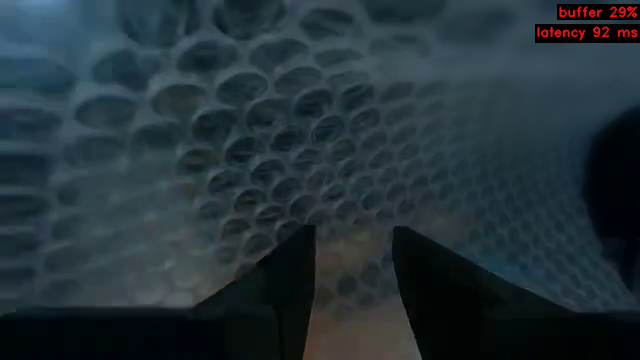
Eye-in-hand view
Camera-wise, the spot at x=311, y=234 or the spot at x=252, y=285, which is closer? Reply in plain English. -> Pretty sure it's the spot at x=252, y=285.
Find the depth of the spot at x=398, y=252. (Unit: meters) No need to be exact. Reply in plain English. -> Approximately 0.10 m.
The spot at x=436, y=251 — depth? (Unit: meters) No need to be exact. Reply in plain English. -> Approximately 0.08 m.
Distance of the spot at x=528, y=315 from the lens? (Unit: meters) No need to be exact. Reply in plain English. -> Looks like 0.05 m.
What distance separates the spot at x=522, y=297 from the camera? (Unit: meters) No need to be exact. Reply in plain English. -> The camera is 0.06 m from the spot at x=522, y=297.
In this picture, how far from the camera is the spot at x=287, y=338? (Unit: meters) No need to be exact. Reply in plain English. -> It's roughly 0.06 m from the lens.
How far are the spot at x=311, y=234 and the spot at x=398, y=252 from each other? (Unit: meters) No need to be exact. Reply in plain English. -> About 0.03 m, straight-line.
